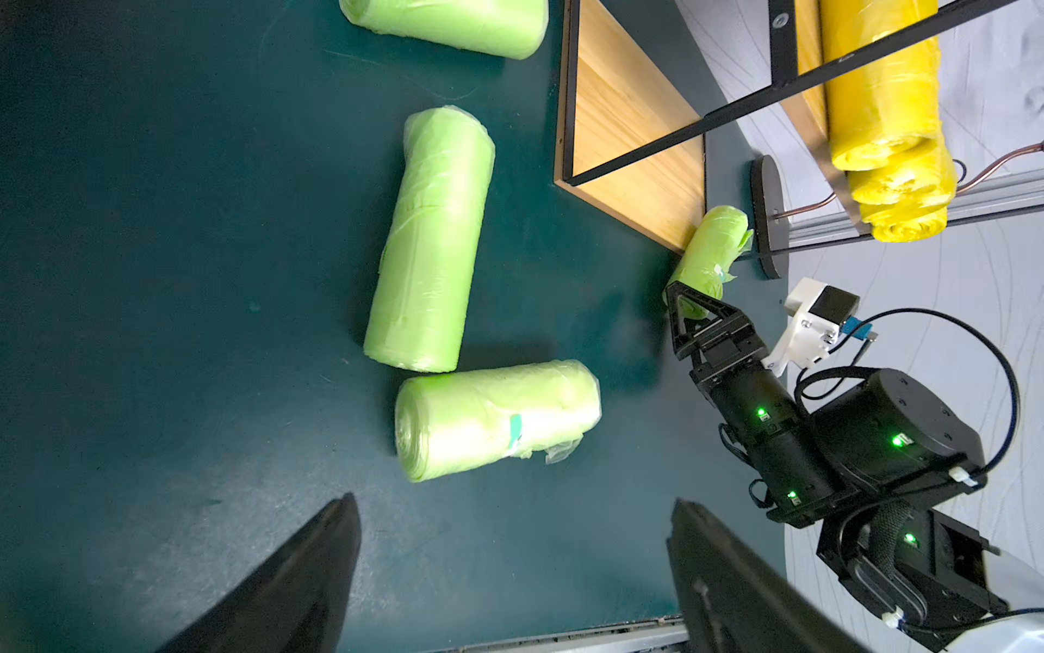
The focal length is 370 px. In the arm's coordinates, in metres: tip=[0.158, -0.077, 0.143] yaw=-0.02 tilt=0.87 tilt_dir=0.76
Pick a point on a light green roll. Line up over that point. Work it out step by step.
Light green roll: pixel (469, 418)
Spot straight below the gripper: (354, 436)
Offset right in the picture ≈ 0.047 m
Offset up in the picture ≈ 0.009 m
Picture right, in the arm's axes = (cos(yaw), sin(yaw)) = (cos(-0.02), sin(-0.02)) = (1.000, -0.020)
Picture up, in the arm's axes = (-sin(yaw), cos(yaw)) = (0.020, 1.000)
Move = offset right × picture right + offset up × picture up = 0.047 × (1.000, -0.020) + 0.009 × (0.020, 1.000) = (0.047, 0.008) m
Target = tip + move = (0.158, -0.077) + (0.047, 0.008) = (0.205, -0.069) m
Length of the move = √(0.047² + 0.008²) = 0.048 m
Lined up before the move (within 0.02 m)? 0.048 ≥ 0.02, so no
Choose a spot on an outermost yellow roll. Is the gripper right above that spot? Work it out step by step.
Outermost yellow roll: pixel (882, 100)
Spot straight below the gripper: (354, 436)
Offset right in the picture ≈ 0.208 m
Offset up in the picture ≈ 0.167 m
Picture right, in the arm's axes = (cos(yaw), sin(yaw)) = (cos(-0.02), sin(-0.02)) = (1.000, -0.020)
Picture up, in the arm's axes = (-sin(yaw), cos(yaw)) = (0.020, 1.000)
Move = offset right × picture right + offset up × picture up = 0.208 × (1.000, -0.020) + 0.167 × (0.020, 1.000) = (0.211, 0.163) m
Target = tip + move = (0.158, -0.077) + (0.211, 0.163) = (0.369, 0.086) m
Length of the move = √(0.211² + 0.163²) = 0.267 m
Lined up (within 0.02 m)? 0.267 ≥ 0.02, so no
